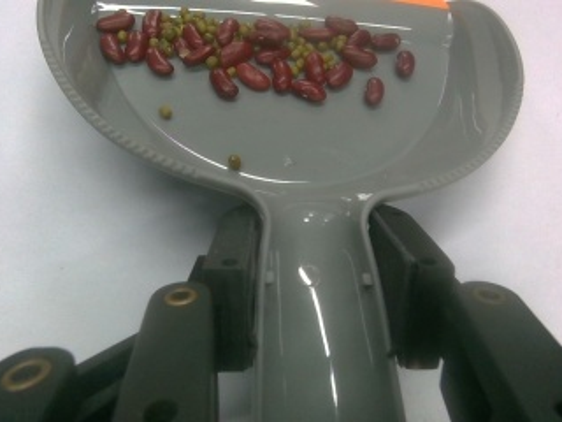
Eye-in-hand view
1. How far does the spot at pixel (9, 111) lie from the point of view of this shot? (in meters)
approx. 0.16m
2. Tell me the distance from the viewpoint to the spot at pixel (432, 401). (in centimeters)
approx. 12cm
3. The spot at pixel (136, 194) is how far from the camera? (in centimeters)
approx. 15cm
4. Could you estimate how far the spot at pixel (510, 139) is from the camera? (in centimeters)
approx. 19cm
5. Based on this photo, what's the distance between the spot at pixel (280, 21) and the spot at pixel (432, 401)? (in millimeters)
approx. 180mm
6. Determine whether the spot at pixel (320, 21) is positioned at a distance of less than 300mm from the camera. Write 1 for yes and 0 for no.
1
